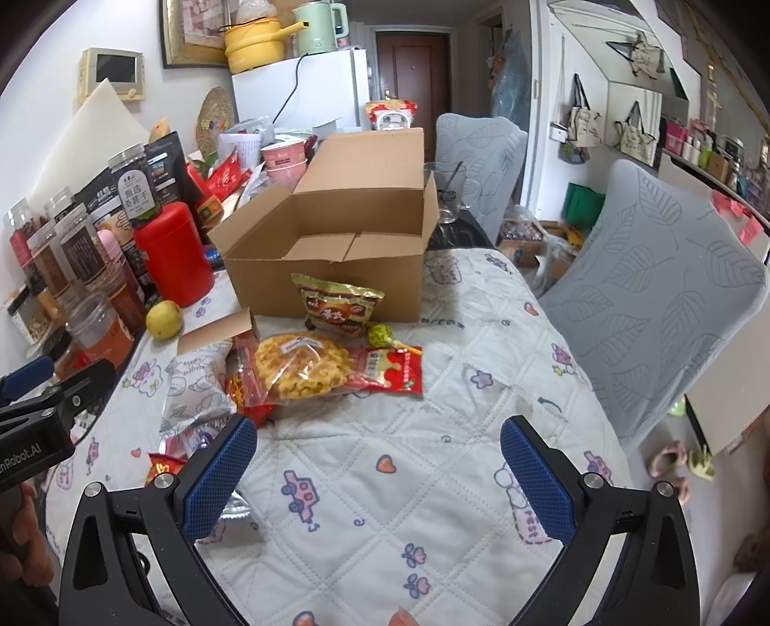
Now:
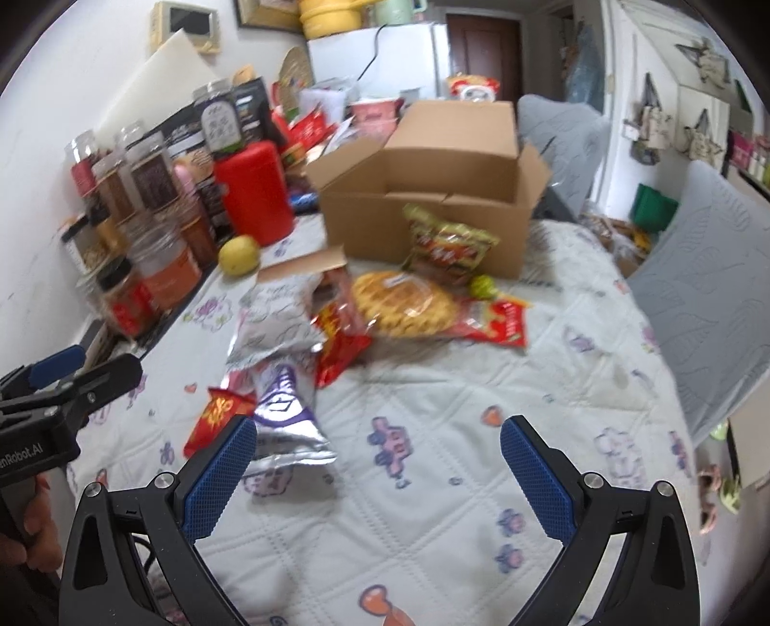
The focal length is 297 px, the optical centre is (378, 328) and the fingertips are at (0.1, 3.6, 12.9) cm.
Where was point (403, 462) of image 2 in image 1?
[311, 508]
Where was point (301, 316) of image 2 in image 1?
[213, 386]
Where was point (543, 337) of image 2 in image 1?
[441, 378]
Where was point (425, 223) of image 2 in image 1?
[312, 287]
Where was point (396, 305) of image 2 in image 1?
[291, 371]
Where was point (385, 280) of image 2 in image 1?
[282, 346]
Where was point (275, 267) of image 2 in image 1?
[193, 333]
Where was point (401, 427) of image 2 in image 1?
[308, 478]
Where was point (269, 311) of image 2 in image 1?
[186, 385]
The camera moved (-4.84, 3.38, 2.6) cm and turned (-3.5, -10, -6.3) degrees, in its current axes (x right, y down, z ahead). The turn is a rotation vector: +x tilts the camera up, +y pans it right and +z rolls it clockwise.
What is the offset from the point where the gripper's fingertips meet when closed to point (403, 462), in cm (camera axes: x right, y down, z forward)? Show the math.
Same point in image 1: (311, 508)
Lens distortion: too large to triangulate
Depth by eye ≈ 19.3 cm
Right of the camera ≈ 1.7 cm
Down from the camera ≈ 9.3 cm
Offset = (right, down, depth) − fingertips = (1.7, 9.3, 19.3) − (0.1, 3.6, 12.9) = (1.6, 5.7, 6.4) cm
Is that point where the fingertips would close? no
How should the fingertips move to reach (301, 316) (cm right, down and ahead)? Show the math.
Same point in image 1: (213, 386)
Lens distortion: too large to triangulate
Depth by eye ≈ 23.5 cm
Right of the camera = (x − centre x) × depth / focal length = (301 − 378) × 23.5 / 297 = -6.1 cm
Down from the camera = (y − centre y) × depth / focal length = (316 − 328) × 23.5 / 297 = -0.9 cm
Offset = (right, down, depth) − fingertips = (-6.1, -0.9, 23.5) − (0.1, 3.6, 12.9) = (-6.2, -4.5, 10.6) cm
Is that point where the fingertips would close? no
